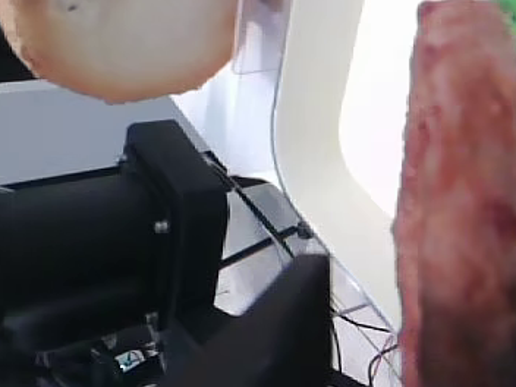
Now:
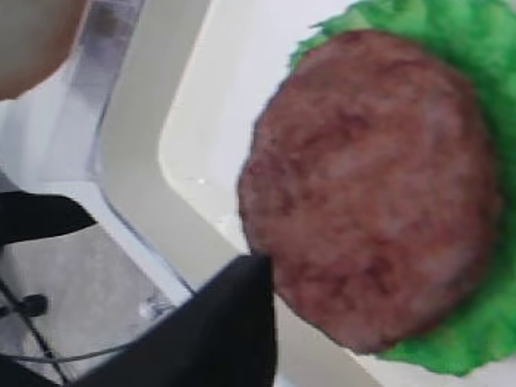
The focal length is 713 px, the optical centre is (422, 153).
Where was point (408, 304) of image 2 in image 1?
out of view
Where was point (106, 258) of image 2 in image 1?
hidden
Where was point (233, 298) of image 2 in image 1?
on the gripper
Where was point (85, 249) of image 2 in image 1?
hidden
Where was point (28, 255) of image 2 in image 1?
hidden
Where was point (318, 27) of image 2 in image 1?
out of view
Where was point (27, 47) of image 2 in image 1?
[198, 35]
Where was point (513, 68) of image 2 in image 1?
out of view
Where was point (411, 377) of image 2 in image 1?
out of view
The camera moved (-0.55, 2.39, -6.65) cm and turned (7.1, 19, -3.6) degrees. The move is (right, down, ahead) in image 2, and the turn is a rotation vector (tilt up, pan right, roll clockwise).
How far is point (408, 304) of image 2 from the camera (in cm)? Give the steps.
Same point in image 1: out of view, so can't triangulate
Depth by eye ≈ 18.8 cm
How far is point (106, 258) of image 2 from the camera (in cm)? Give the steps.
Same point in image 1: hidden, so can't triangulate
Depth by eye ≈ 174.7 cm
